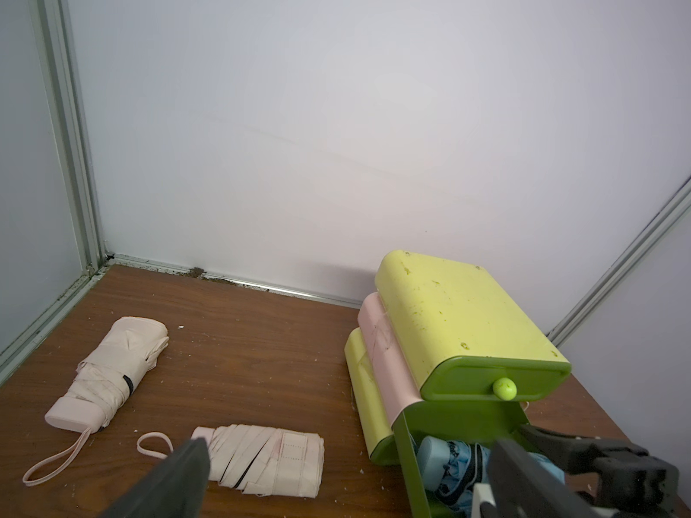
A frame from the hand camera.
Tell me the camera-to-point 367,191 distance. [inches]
Around 23.4 inches
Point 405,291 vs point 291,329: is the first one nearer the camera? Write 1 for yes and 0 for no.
1
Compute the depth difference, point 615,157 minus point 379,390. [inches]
Around 9.3 inches
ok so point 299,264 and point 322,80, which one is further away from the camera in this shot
Point 299,264
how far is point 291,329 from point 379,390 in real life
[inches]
Around 9.3 inches
